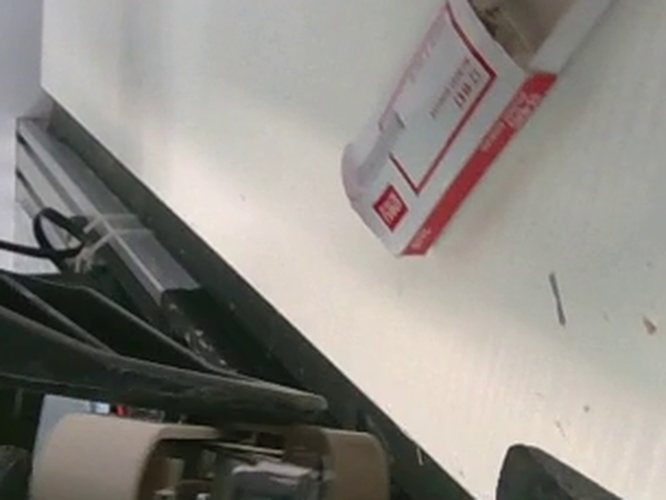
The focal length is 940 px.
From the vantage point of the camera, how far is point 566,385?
223 mm

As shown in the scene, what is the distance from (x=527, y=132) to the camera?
23.5 centimetres

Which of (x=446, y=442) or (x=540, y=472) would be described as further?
(x=446, y=442)

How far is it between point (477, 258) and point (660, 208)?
62 mm

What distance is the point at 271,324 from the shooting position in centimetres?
37.1

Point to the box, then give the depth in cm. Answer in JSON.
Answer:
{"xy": [444, 112], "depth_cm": 23.8}

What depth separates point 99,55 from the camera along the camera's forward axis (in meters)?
0.57

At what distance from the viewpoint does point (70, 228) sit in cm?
57.1

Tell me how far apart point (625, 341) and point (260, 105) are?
0.20 meters

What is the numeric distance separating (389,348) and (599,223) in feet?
0.31

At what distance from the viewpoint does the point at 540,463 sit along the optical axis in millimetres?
129

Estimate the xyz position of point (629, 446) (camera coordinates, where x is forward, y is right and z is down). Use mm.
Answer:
(205, 65, 43)

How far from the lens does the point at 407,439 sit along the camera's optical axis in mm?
285

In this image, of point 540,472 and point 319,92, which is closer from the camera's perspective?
point 540,472

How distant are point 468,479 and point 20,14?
60.8 cm

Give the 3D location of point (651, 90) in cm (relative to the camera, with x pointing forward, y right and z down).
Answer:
(20.2, 6.5, -3.2)

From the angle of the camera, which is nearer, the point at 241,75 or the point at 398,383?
the point at 398,383

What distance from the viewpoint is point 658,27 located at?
0.659 feet
